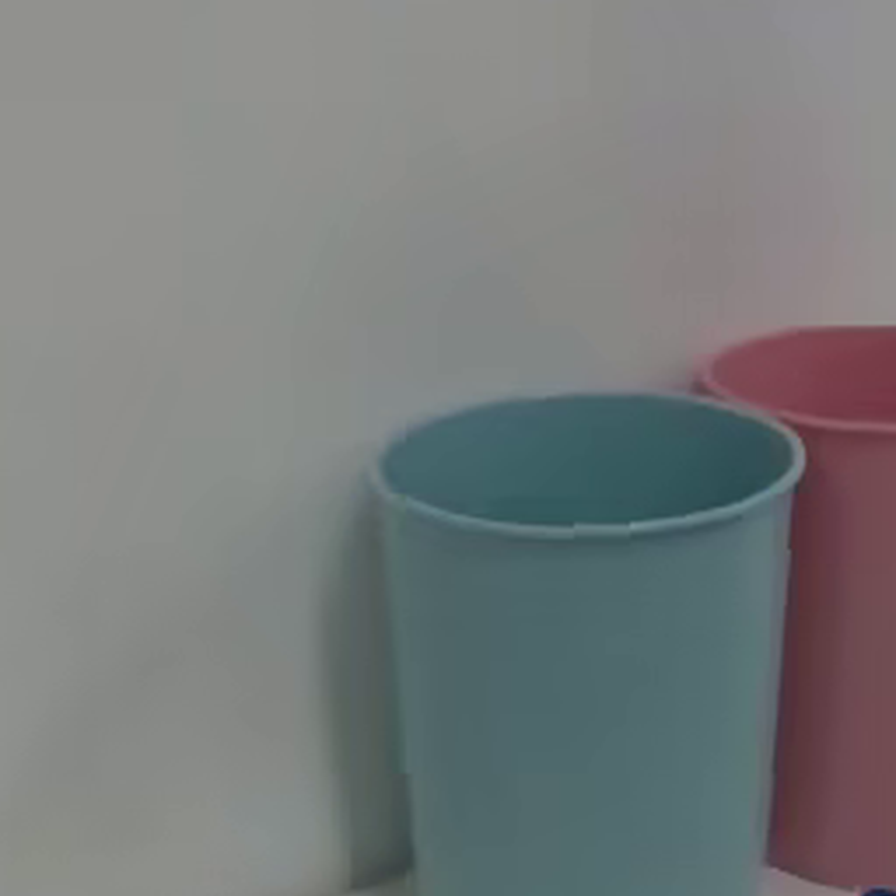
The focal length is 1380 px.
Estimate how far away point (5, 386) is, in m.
0.51
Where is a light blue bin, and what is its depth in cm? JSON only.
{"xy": [586, 645], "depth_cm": 48.7}
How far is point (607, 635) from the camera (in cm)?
48.5
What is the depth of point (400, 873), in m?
0.67
